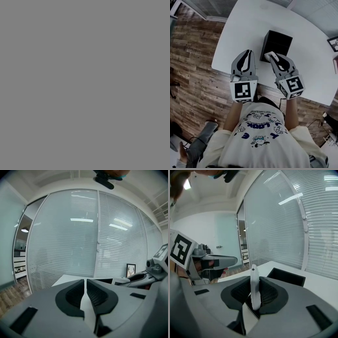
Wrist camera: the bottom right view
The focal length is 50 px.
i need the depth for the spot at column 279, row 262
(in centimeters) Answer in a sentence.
The distance between the lens and the spot at column 279, row 262 is 52.3 centimeters.
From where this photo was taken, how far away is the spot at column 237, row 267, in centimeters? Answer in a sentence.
In camera coordinates, the spot at column 237, row 267 has a depth of 208.9 centimeters.
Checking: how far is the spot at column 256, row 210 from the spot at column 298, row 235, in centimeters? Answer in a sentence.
The distance separating the spot at column 256, row 210 and the spot at column 298, row 235 is roughly 73.1 centimeters.
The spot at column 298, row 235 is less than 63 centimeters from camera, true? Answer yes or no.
yes
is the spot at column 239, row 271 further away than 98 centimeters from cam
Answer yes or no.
yes
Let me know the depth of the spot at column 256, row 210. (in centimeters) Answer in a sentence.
The spot at column 256, row 210 is at a depth of 64.6 centimeters.
